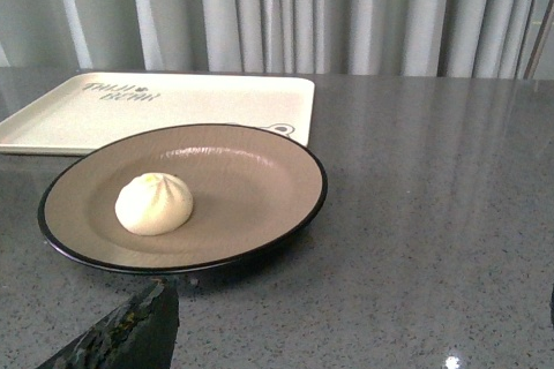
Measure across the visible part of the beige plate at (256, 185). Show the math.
Physical span ~ 21.8 cm
Edge pixels: (40, 222), (324, 175)
Apparent span = sqrt((324 - 40)**2 + (222 - 175)**2) = 288 px
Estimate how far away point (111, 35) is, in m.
0.795
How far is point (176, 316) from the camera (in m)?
0.104
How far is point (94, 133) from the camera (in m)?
0.568
